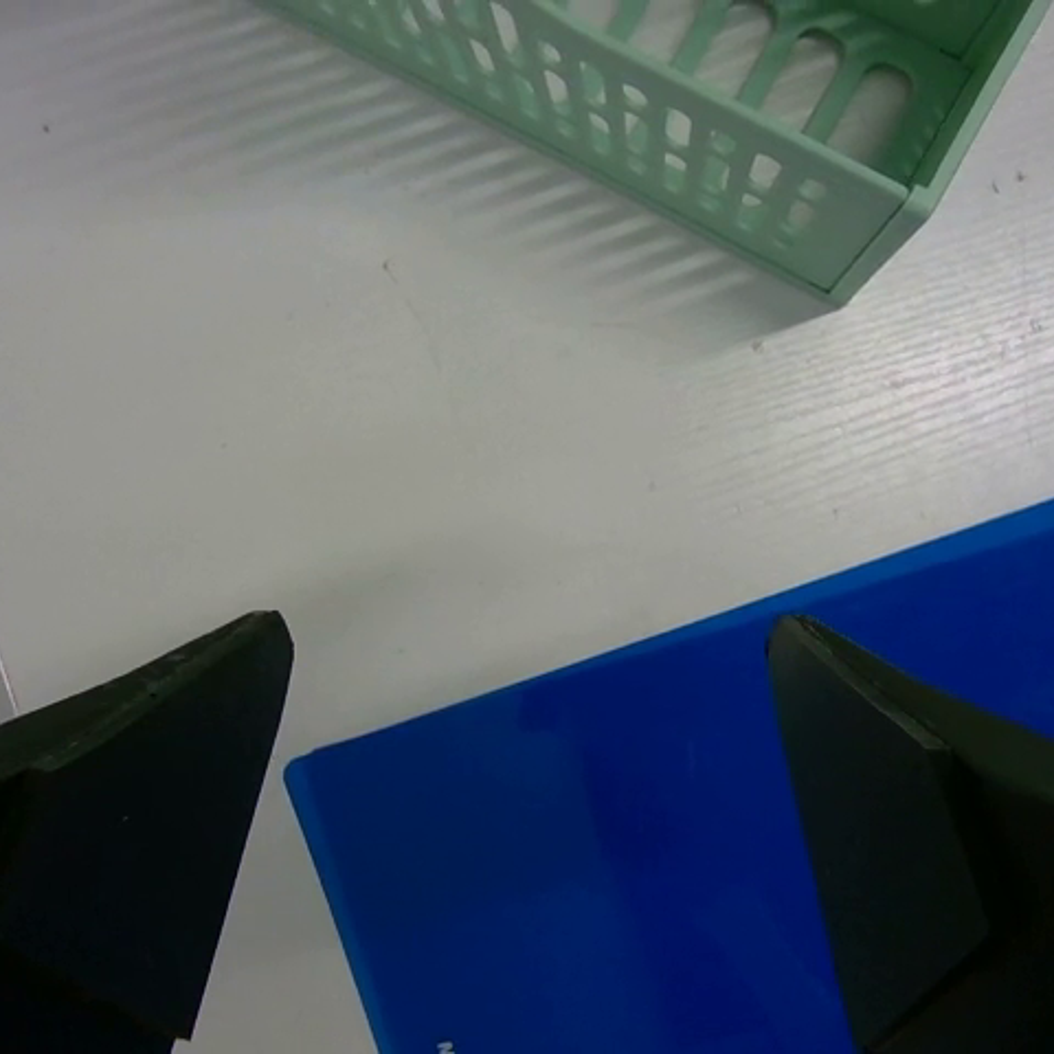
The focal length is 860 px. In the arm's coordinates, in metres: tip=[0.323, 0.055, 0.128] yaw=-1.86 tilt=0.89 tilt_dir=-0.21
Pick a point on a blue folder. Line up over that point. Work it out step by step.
Blue folder: at (561, 861)
Going straight down, the gripper lands at: (586, 589)
Gap right in the picture ≈ -0.010 m
Gap up in the picture ≈ -0.090 m
Picture right, in the arm's axes = (cos(yaw), sin(yaw)) = (cos(-1.86), sin(-1.86)) = (-0.285, -0.958)
Picture up, in the arm's axes = (-sin(yaw), cos(yaw)) = (0.958, -0.285)
Move = gap right × picture right + gap up × picture up = -0.010 × (-0.285, -0.958) + (-0.090) × (0.958, -0.285) = (-0.083, 0.035) m
Goal = tip + move = (0.323, 0.055) + (-0.083, 0.035) = (0.240, 0.090) m
Length of the move = √((-0.083)² + 0.035²) = 0.090 m
Lined up to begin with (within 0.02 m)? 0.090 ≥ 0.02, so no
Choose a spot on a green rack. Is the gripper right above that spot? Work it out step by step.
Green rack: at (813, 198)
Going straight down, the gripper lands at: (586, 589)
Gap right in the picture ≈ 0.062 m
Gap up in the picture ≈ 0.098 m
Picture right, in the arm's axes = (cos(yaw), sin(yaw)) = (cos(-1.86), sin(-1.86)) = (-0.285, -0.958)
Picture up, in the arm's axes = (-sin(yaw), cos(yaw)) = (0.958, -0.285)
Move = gap right × picture right + gap up × picture up = 0.062 × (-0.285, -0.958) + 0.098 × (0.958, -0.285) = (0.076, -0.087) m
Goal = tip + move = (0.323, 0.055) + (0.076, -0.087) = (0.399, -0.032) m
Length of the move = √(0.076² + (-0.087)²) = 0.116 m
Lined up (within 0.02 m)? 0.116 ≥ 0.02, so no
